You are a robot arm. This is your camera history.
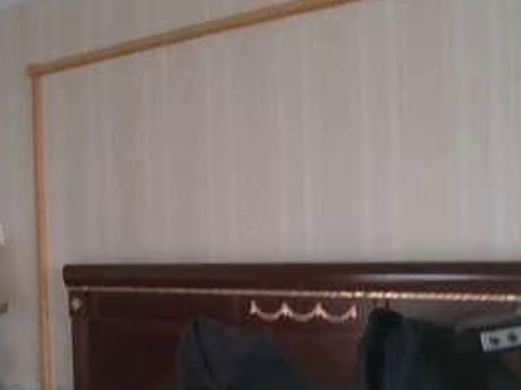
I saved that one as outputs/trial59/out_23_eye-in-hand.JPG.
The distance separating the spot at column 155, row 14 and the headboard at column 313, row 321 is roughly 3.9ft.
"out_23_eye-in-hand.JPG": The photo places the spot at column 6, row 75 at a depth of 9.2ft.
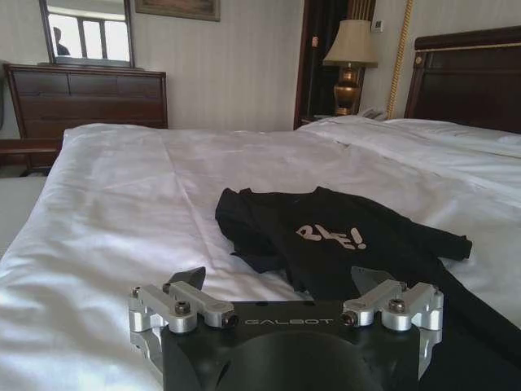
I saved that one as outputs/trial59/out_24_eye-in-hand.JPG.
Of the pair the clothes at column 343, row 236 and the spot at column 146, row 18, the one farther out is the spot at column 146, row 18.
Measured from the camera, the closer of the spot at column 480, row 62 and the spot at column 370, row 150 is the spot at column 370, row 150.
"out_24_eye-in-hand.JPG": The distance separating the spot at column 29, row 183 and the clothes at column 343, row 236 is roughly 4.0ft.
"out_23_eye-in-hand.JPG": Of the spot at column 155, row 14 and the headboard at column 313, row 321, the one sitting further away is the spot at column 155, row 14.
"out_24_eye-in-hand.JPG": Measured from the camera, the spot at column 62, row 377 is 0.9ft away.
